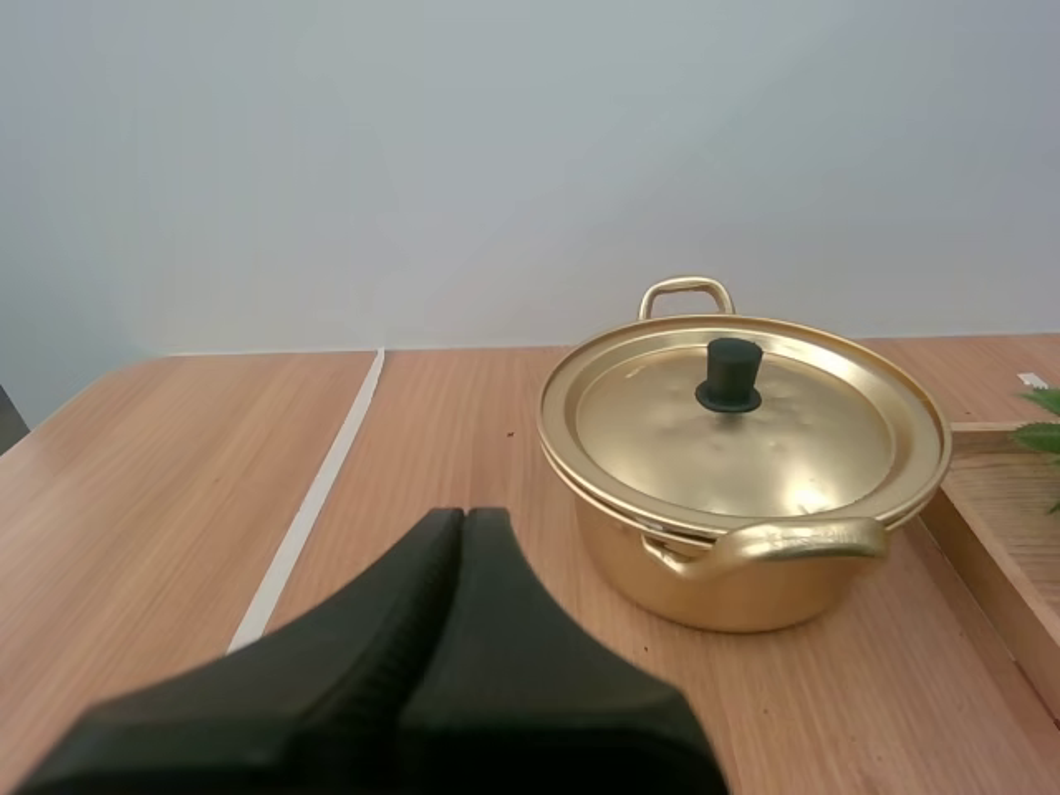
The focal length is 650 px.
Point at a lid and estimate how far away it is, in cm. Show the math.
Pixel: (719, 423)
Edge pixels: (571, 354), (918, 508)
Span in the image = √((918 − 571)² + (508 − 354)²) = 380 px
Real span ≈ 16.9 cm
Distance = focal length × real span ÷ span in the image = 650 × 16.9 ÷ 380 = 28.9 cm
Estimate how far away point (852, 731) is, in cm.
23.1
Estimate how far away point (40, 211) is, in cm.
46.0
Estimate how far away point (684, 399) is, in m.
0.284
